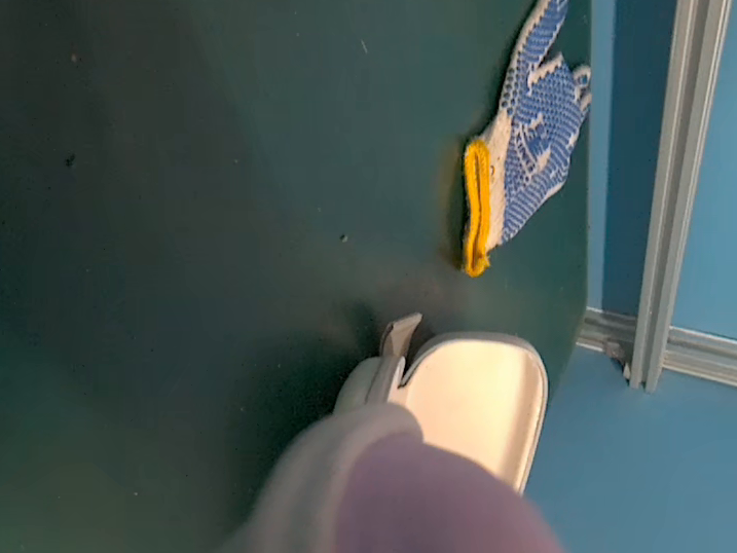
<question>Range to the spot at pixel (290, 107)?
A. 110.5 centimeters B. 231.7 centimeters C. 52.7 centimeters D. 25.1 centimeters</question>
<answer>D</answer>
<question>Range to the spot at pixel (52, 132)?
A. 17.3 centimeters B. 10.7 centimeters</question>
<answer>A</answer>
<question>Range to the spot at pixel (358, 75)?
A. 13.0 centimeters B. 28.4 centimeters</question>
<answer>B</answer>
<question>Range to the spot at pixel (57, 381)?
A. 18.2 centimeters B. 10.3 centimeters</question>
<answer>A</answer>
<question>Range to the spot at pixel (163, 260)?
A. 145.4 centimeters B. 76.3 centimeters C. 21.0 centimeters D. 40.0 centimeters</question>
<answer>C</answer>
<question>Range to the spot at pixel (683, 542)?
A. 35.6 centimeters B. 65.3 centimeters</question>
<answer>B</answer>
